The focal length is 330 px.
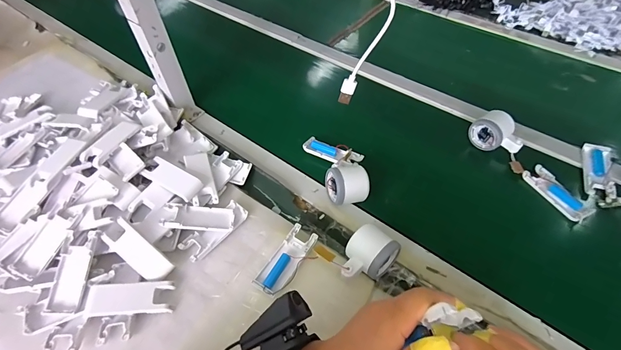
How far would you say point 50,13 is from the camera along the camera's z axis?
89.9 cm

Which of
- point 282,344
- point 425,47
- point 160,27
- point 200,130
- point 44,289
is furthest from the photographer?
point 425,47

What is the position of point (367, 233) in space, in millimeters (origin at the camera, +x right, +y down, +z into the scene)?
(76, 79, 447)

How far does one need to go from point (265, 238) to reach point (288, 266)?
2.29 inches

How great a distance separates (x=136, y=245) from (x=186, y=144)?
8.18 inches

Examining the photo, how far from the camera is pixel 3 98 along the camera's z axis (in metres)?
0.701

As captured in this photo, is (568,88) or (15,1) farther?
(15,1)

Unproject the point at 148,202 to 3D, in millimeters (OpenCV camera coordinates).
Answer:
(-245, 41, 506)

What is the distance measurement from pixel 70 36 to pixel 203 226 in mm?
735

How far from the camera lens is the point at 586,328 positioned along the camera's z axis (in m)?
0.550

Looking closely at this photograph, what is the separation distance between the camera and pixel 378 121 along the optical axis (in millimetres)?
751

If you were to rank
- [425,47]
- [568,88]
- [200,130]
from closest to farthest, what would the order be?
1. [200,130]
2. [568,88]
3. [425,47]

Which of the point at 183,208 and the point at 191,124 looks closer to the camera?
the point at 183,208

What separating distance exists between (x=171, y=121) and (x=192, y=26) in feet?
2.463

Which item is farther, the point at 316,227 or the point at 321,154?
the point at 321,154

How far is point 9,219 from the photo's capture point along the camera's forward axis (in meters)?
0.484

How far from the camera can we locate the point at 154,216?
0.493m

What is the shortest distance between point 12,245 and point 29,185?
8.7cm

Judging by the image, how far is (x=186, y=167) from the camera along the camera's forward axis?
538mm

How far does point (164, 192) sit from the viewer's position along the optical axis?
0.517m

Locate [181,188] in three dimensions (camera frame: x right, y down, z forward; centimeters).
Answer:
(-20.0, 2.0, 51.8)

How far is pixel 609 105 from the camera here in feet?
2.229

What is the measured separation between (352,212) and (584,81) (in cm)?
61.1
